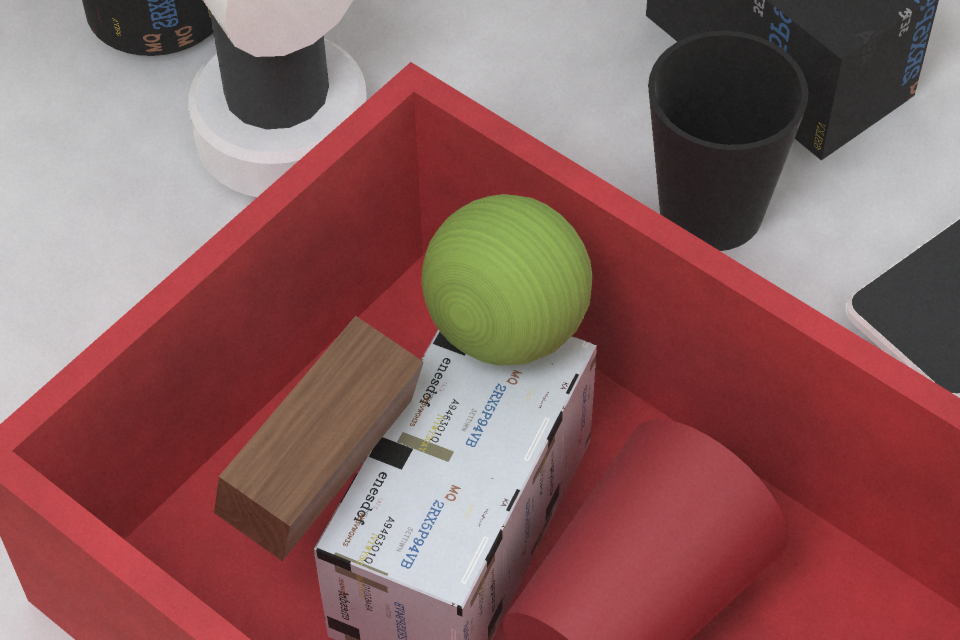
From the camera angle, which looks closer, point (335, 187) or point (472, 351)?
point (472, 351)

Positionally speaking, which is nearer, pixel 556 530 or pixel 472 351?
pixel 472 351

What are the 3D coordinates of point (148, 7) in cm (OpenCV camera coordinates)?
(-16.7, -15.8, 98.9)

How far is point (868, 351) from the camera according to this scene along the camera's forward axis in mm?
767

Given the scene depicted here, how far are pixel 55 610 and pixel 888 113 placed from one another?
0.481 meters

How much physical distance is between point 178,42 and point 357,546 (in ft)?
1.174

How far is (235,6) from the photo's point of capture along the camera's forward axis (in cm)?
85.3

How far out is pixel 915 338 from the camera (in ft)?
2.973

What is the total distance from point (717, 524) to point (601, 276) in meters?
0.129

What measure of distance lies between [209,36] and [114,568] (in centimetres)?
39.9

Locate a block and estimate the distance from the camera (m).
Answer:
(317, 438), 0.749 m

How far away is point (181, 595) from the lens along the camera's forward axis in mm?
708

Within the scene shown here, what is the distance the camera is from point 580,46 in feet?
3.367

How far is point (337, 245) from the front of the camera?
2.847 feet

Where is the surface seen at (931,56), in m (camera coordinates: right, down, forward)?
(0.235, -0.137, 1.020)

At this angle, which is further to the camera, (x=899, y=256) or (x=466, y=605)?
(x=899, y=256)

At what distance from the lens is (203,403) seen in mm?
847

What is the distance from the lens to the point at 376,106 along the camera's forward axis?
844 millimetres
